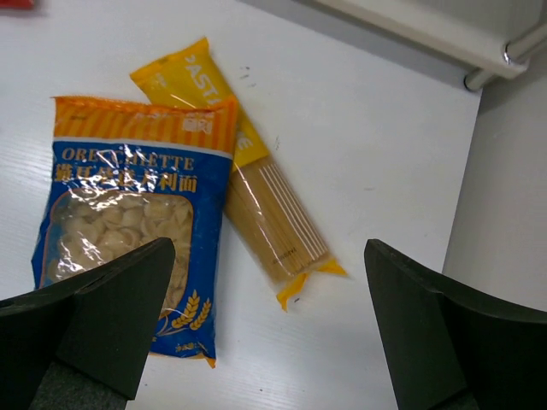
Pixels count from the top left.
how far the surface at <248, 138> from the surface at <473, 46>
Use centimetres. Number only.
26.3
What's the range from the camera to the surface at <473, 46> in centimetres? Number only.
35.8
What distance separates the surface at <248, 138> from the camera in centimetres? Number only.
35.1
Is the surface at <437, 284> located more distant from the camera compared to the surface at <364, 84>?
no
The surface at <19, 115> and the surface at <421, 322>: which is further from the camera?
surface at <19, 115>
